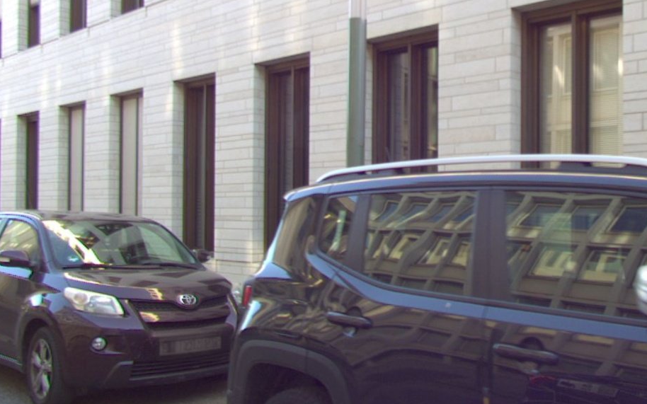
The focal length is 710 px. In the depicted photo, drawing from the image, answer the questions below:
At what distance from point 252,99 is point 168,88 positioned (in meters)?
2.51

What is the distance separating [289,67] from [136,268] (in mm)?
5347

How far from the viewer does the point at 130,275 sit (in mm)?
5872

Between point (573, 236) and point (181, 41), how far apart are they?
37.0 feet

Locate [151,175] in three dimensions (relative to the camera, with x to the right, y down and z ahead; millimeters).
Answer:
(-3043, -473, 13530)

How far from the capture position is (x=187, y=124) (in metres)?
13.1

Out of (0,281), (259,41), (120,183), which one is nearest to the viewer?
(0,281)

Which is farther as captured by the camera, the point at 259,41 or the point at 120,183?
the point at 120,183

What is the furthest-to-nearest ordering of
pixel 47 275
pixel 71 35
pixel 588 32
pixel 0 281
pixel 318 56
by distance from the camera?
pixel 71 35 > pixel 318 56 > pixel 588 32 > pixel 0 281 > pixel 47 275

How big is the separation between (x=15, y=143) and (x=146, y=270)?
535 inches

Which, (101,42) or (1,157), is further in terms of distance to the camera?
(1,157)

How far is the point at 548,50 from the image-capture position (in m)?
7.77

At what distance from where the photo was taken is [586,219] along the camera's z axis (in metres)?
2.32

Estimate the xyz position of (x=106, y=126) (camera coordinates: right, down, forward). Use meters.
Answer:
(-4.20, -1.47, 14.89)

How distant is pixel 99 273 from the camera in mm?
5973

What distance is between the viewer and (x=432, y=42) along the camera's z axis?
351 inches

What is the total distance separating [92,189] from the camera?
15.3m

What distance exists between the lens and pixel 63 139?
54.9ft

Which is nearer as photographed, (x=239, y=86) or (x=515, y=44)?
(x=515, y=44)

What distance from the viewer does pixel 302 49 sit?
1028cm

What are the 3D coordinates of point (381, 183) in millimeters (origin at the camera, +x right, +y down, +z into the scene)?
(258, -78, 3060)

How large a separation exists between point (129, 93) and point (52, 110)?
3.13 metres

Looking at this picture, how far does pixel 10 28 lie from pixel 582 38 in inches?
619
